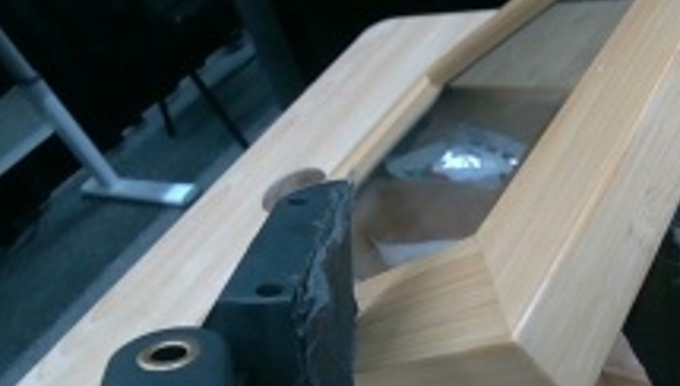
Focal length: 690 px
Measured point to point, the surface at [368, 365] and the surface at [153, 223] are 193 centimetres apart.
Of the surface at [83, 30] and the surface at [153, 223], the camera is closer to the surface at [153, 223].
In this image, the depth of the surface at [358, 64] is roughly 63 centimetres.
Along the camera's viewing axis, the surface at [675, 254] is 9 centimetres out.
distance from the surface at [358, 112] to the surface at [675, 254] is roughly 48 centimetres
Taking the surface at [358, 112] as the reference, the surface at [26, 42] is farther away by 165 centimetres.
